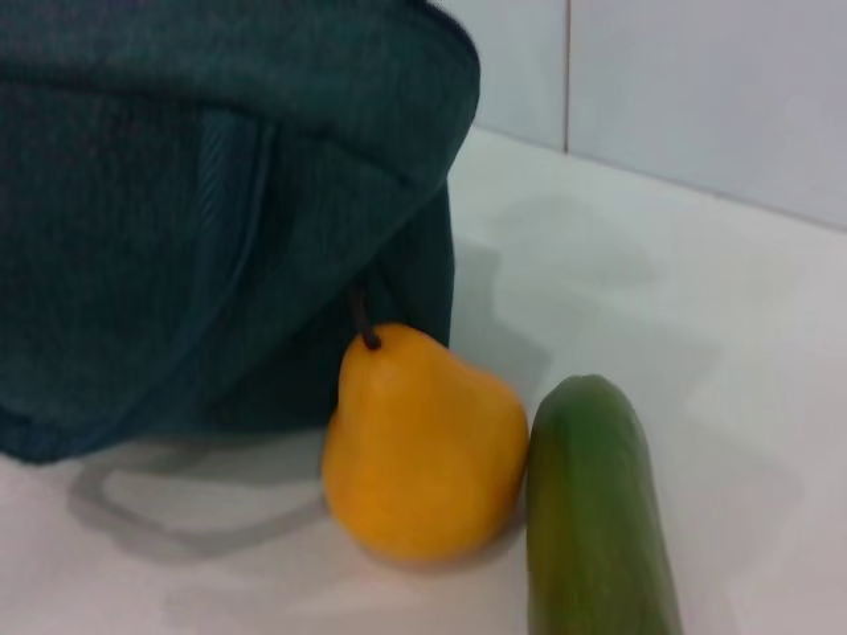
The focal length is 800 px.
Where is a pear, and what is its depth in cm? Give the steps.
Pixel: (425, 451)
Edges: (402, 559), (447, 351)
Span in pixels = √((447 − 402)² + (559 − 351)²) = 213 px
True span ≈ 6.7 cm
Distance = focal length × true span / span in pixels = 800 × 6.7 / 213 = 25.2 cm
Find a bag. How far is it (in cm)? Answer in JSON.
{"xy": [199, 199], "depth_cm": 19.3}
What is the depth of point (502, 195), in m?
0.480
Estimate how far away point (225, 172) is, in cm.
18.9
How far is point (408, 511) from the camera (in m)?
0.247
